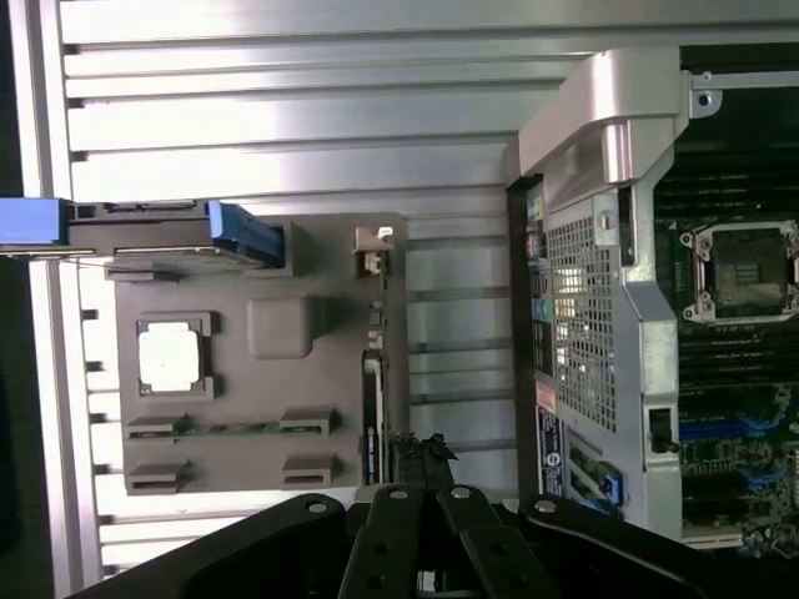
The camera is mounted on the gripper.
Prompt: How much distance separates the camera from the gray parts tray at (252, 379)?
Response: 14.7 in

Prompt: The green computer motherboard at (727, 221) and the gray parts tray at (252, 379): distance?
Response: 14.8 in

